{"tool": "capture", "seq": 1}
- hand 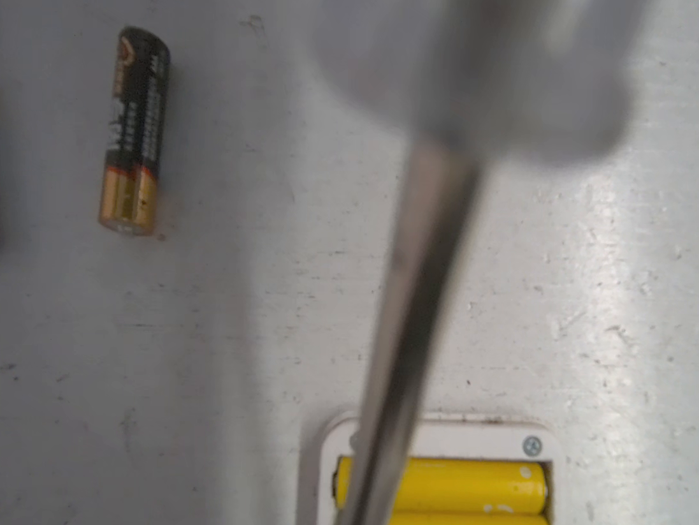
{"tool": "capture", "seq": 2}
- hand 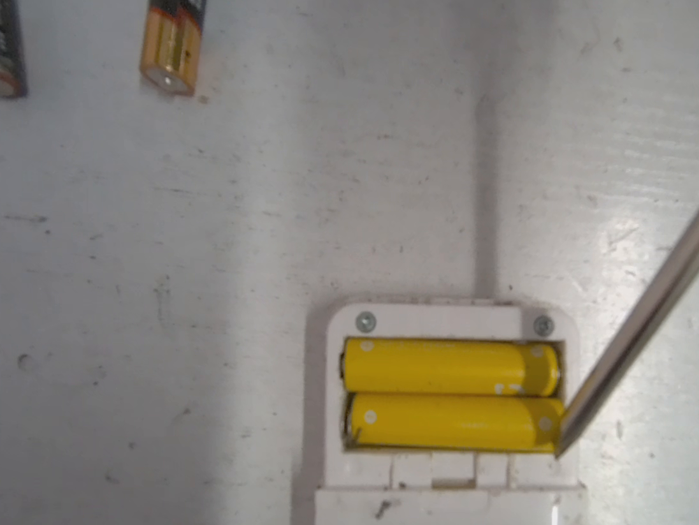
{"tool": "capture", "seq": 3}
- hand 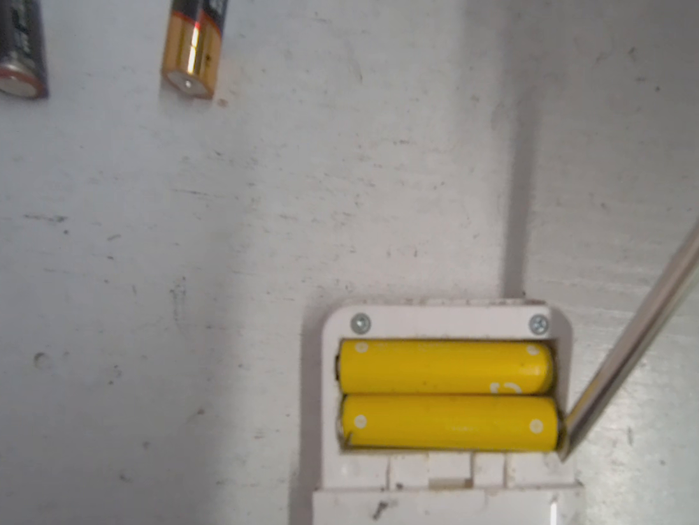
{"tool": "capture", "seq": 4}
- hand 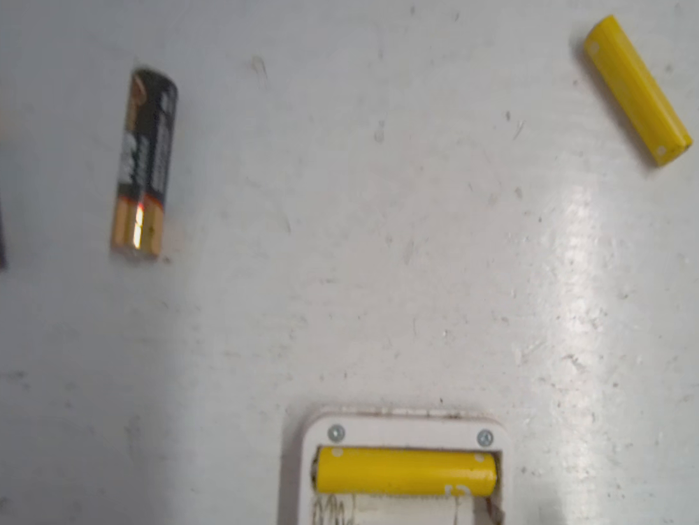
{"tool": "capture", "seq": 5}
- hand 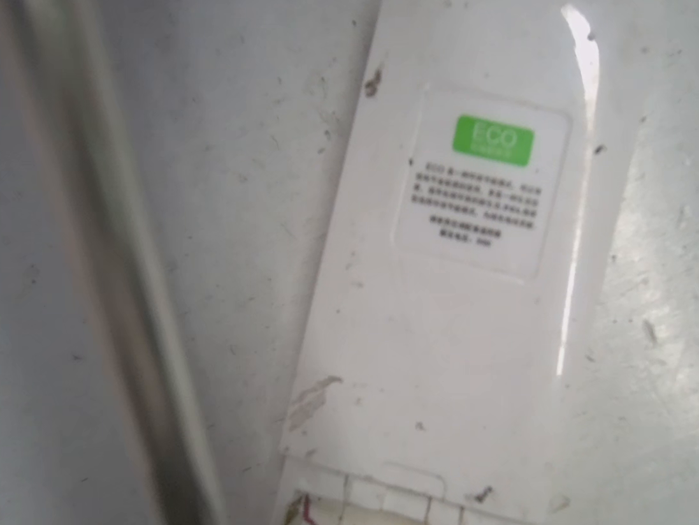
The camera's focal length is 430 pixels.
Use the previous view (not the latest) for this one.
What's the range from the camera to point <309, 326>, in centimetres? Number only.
11.8
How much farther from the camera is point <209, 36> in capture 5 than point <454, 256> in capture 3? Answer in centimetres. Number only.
2.1
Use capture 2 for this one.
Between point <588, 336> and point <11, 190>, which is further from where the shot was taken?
point <11, 190>
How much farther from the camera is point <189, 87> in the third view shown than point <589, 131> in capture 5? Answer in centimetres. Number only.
2.8
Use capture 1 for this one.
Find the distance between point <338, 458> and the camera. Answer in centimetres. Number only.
8.9
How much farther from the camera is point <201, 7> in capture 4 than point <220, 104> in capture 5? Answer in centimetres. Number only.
2.5
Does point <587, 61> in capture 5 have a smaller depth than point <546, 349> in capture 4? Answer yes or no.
yes
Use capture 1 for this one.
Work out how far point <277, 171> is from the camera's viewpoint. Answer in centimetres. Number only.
11.4
